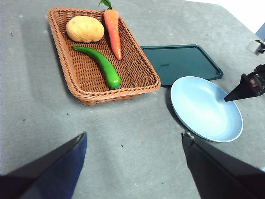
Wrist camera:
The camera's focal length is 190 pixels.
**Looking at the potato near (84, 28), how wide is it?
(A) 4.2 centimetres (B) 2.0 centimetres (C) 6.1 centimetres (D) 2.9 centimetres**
C

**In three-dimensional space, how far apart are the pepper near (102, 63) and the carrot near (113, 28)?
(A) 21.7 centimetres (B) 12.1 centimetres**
B

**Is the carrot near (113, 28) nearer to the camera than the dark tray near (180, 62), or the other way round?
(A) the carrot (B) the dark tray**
A

